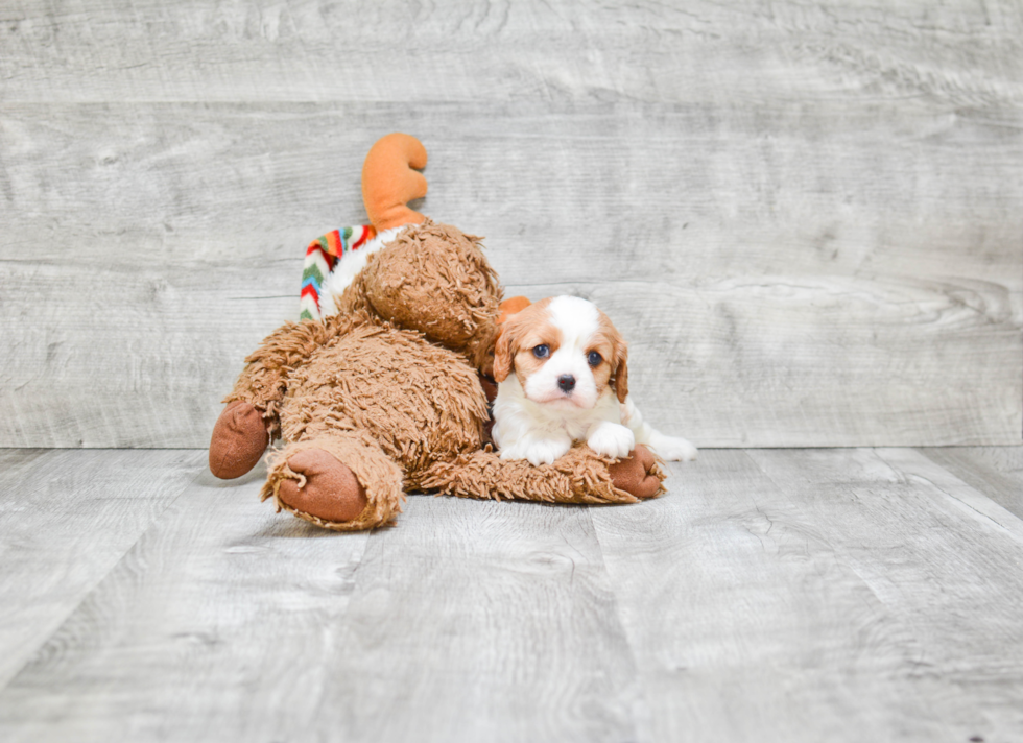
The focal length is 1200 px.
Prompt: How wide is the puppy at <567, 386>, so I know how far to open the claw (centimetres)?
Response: 14.4

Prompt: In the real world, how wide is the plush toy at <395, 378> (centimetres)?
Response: 30.0

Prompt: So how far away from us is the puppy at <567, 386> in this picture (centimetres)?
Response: 98.7

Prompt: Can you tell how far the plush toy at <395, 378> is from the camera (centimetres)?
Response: 104.1

